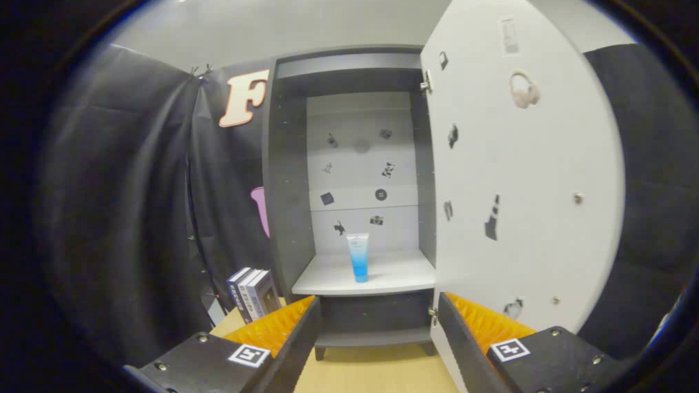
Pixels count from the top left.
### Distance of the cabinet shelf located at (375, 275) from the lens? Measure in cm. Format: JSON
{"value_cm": 51.3}

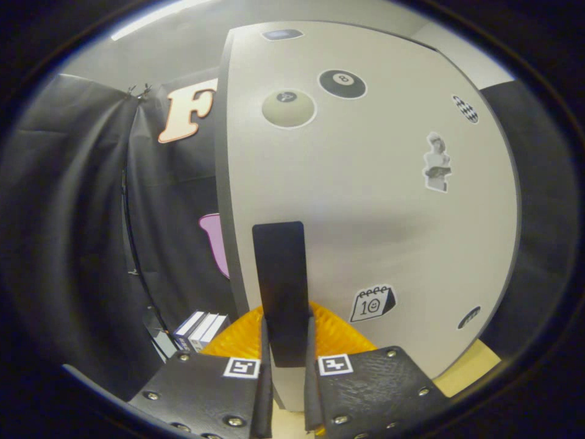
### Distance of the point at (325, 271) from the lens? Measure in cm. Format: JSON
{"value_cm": 14.4}

